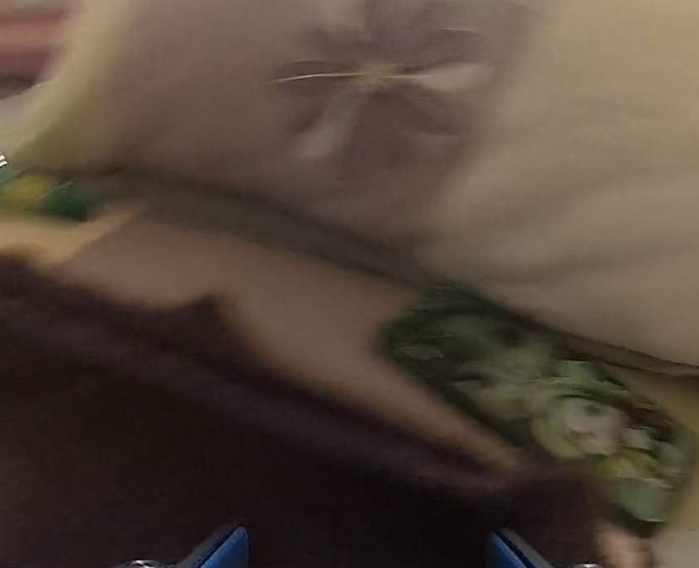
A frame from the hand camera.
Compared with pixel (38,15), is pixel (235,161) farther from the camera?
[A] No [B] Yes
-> A
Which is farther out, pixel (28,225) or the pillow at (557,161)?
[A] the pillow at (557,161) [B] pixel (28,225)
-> B
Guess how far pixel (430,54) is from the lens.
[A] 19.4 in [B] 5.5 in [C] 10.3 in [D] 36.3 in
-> C
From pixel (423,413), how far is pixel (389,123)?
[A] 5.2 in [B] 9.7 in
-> A
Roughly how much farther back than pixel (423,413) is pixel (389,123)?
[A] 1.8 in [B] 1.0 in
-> A
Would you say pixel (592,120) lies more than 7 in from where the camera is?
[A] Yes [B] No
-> A
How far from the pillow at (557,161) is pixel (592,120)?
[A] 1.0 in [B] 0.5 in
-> A
